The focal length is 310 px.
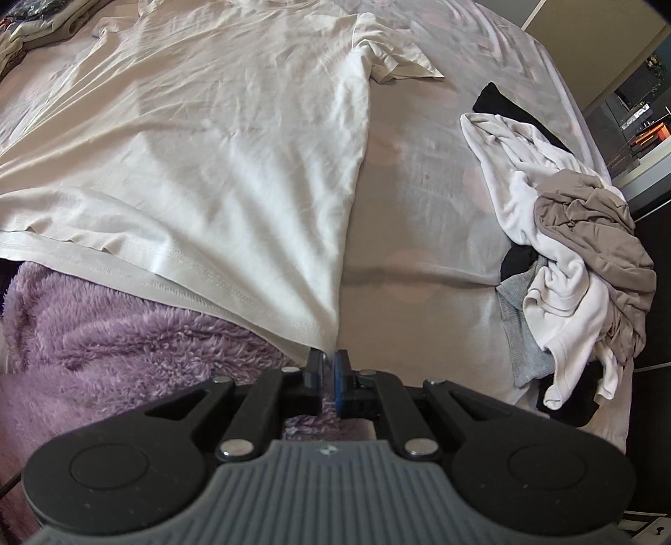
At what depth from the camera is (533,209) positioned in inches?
12.41

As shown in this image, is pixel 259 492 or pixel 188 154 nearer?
pixel 259 492

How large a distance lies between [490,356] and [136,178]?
1.348ft

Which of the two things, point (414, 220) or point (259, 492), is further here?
point (414, 220)

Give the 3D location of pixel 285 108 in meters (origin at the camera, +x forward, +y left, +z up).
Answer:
(0.332, 0.053, 0.207)

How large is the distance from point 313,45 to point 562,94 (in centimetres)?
69.8

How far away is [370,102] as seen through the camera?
365mm

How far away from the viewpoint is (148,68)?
1.030 feet

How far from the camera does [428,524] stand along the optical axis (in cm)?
3.5

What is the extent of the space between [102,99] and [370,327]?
443mm

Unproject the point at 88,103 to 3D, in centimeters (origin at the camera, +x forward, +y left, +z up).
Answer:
(27.4, 32.3, 24.0)

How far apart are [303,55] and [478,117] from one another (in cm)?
27.9

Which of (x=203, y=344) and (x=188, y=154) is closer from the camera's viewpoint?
(x=203, y=344)

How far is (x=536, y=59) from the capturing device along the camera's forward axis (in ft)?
2.005

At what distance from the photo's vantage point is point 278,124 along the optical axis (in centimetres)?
32.2

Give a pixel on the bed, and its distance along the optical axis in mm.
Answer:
(419, 188), 336 mm

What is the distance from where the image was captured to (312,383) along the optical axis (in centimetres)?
10.1

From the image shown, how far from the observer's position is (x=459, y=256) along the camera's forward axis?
31.8 centimetres

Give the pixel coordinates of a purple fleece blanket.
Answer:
(125, 335)
